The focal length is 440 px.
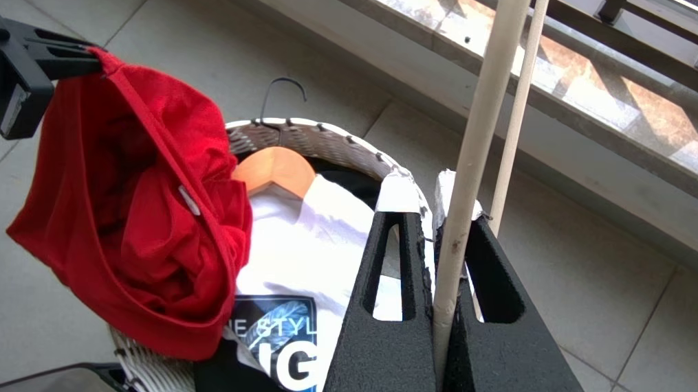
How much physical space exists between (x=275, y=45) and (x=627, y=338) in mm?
863

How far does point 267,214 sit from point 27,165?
0.72m

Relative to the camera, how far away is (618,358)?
2.276ft

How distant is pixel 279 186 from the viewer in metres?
0.50

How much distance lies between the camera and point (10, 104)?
10.51 inches

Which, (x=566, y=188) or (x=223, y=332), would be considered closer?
(x=223, y=332)

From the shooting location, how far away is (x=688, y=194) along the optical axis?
54.2 cm

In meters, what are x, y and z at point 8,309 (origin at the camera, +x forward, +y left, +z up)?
(0.883, 0.630, -0.213)

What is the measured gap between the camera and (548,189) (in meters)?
0.78

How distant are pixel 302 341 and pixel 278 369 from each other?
33mm

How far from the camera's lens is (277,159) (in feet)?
1.67

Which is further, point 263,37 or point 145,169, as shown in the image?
point 263,37

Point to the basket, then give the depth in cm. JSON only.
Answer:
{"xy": [302, 135], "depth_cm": 53.4}

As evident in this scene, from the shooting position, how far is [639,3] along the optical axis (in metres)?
0.51

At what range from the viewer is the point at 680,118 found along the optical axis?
1.687 feet

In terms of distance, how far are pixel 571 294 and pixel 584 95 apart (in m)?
0.36

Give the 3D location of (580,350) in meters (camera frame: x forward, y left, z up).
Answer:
(0.706, -0.384, -0.257)

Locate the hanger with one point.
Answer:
(276, 171)

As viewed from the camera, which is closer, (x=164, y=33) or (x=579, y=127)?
(x=579, y=127)
